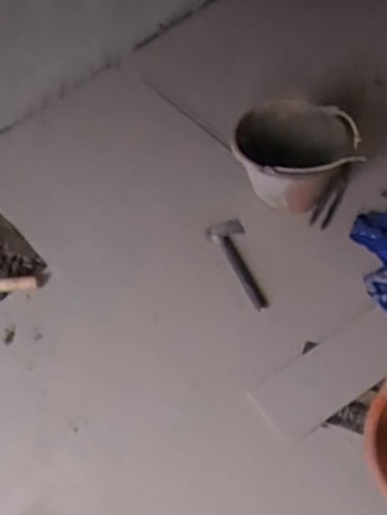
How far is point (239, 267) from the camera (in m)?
1.55
